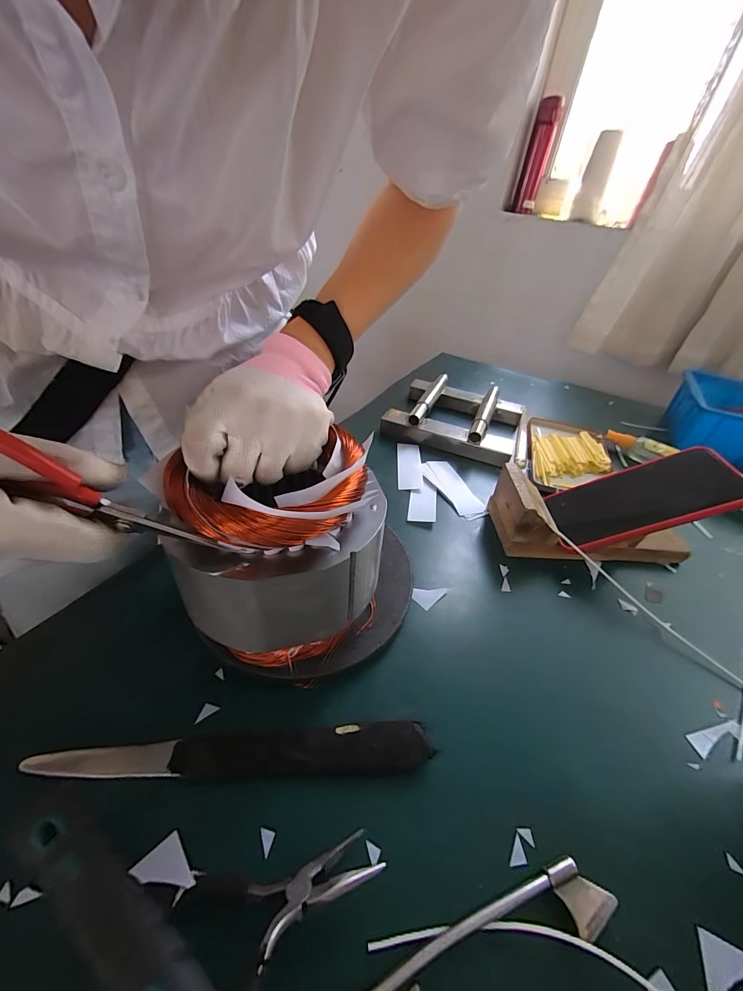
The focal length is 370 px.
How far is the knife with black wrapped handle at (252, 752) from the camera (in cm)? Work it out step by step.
Edges: (17, 765), (433, 747)
True size ~ 26.3 cm
Size in the image = sqrt((433 - 17)**2 + (765 - 747)**2) = 416 px
Distance from the camera = focal length * true size / size in the image = 370 * 26.3 / 416 = 23.4 cm
